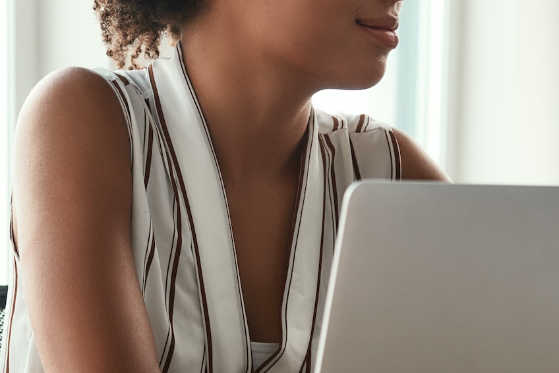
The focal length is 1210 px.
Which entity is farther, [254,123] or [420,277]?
[254,123]

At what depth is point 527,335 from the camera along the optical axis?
2.95 feet

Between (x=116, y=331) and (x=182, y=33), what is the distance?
1.99 ft

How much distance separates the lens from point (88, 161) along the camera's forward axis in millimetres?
1423

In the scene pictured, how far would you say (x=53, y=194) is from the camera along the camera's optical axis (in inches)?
54.4

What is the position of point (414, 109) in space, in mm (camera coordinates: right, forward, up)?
(370, 3301, 213)

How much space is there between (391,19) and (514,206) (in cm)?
76

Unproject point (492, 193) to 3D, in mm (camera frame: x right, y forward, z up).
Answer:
(152, 861, -5)

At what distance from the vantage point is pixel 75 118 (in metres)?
1.46

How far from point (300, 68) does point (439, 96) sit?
1733 millimetres

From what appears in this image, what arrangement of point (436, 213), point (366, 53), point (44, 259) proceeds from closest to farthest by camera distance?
1. point (436, 213)
2. point (44, 259)
3. point (366, 53)

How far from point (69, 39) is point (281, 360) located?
3.34ft

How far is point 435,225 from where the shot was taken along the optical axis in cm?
84

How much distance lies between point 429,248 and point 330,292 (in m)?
0.08

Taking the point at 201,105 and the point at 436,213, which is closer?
the point at 436,213

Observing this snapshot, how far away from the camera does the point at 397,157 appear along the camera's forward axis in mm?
1748

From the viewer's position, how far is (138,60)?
2.14m

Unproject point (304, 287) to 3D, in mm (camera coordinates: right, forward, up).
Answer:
(32, 1516, -126)

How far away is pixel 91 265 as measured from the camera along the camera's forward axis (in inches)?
52.2

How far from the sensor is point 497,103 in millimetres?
3208

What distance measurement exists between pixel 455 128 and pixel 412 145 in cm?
149

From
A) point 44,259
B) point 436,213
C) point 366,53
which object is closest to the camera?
point 436,213
